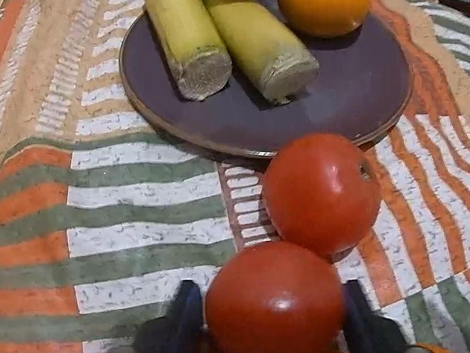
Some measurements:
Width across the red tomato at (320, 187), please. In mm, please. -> 45 millimetres or so.
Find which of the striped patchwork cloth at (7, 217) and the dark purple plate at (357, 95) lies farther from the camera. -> The dark purple plate, it's more distant.
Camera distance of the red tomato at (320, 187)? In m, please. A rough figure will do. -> Looks like 0.13 metres.
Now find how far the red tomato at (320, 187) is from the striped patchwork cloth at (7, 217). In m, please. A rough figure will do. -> About 0.15 metres.
